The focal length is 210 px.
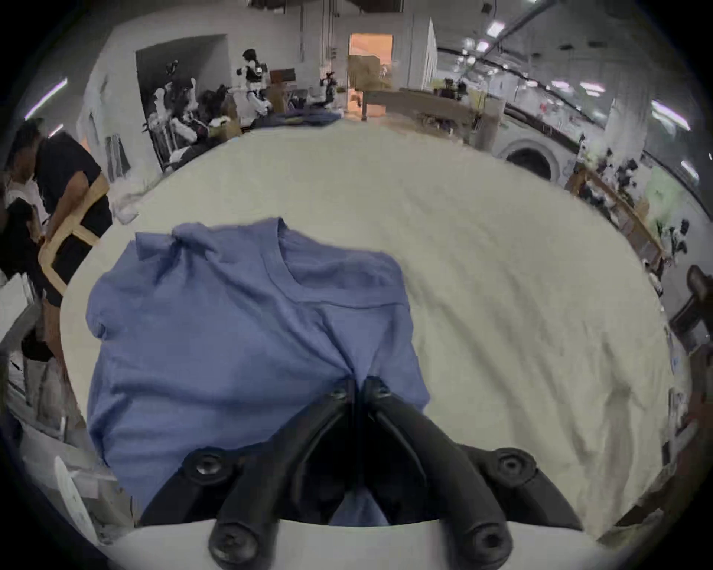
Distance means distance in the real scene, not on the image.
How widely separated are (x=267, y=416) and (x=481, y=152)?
37.27 inches

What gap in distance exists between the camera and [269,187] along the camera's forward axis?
29.6cm

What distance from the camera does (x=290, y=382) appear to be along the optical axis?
12.5 centimetres

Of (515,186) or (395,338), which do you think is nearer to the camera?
(395,338)

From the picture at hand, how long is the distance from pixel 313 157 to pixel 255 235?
0.28m

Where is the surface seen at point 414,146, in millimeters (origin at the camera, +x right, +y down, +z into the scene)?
(164, -397, 503)

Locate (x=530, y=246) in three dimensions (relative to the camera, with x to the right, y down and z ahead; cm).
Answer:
(27.0, -6.0, 25.4)

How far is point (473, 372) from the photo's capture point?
14.6 centimetres

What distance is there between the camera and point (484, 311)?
0.592 feet

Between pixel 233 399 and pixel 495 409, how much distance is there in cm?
19.4

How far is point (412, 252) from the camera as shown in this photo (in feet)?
0.72

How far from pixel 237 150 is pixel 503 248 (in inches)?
25.62

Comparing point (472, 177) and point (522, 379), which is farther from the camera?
point (472, 177)

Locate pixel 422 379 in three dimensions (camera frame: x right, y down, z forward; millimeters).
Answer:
(47, 67, 136)

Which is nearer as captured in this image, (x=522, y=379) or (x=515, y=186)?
(x=522, y=379)

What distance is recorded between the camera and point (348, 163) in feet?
1.19

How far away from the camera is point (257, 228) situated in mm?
197

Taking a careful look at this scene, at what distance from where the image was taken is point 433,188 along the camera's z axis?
1.065 ft

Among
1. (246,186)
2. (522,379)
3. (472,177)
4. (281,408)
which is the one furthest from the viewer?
(472,177)

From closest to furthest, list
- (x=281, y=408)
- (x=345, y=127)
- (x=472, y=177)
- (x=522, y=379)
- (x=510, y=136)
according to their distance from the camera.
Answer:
(x=281, y=408) < (x=522, y=379) < (x=472, y=177) < (x=345, y=127) < (x=510, y=136)

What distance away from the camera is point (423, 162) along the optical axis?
0.41 meters

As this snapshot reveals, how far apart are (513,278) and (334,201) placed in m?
0.25

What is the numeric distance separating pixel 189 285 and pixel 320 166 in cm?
30.3
